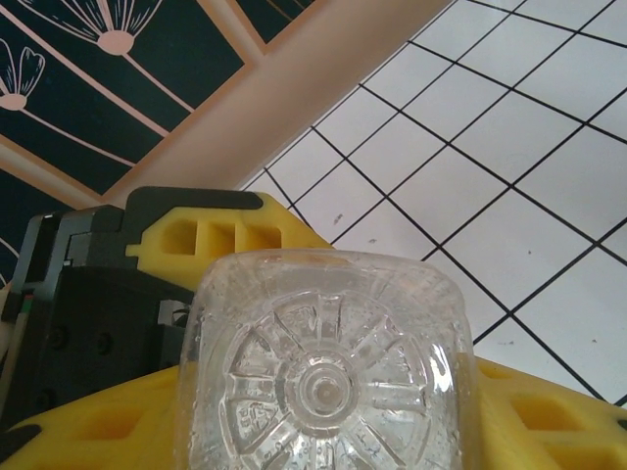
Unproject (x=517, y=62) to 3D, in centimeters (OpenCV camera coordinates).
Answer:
(25.8, -22.3, 48.4)

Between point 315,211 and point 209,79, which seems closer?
point 315,211

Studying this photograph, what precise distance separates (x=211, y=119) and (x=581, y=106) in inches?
19.51

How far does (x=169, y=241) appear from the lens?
0.111m

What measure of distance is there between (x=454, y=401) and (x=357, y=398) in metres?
0.018

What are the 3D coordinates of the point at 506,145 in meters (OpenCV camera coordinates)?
(0.220, -0.107, 0.439)

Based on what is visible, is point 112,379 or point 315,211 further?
point 315,211

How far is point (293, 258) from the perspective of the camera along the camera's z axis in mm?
81

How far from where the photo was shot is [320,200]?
1.761 feet

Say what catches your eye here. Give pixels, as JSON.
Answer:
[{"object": "clear bottle", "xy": [323, 372]}]

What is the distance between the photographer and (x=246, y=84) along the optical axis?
602 mm

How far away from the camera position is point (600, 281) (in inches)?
13.21

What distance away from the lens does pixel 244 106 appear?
2.038ft

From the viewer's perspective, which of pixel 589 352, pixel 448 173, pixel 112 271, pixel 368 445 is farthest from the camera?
pixel 448 173

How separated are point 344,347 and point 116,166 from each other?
0.615m

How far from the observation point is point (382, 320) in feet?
0.247

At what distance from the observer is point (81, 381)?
4.28 inches

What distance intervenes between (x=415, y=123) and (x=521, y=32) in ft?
0.586
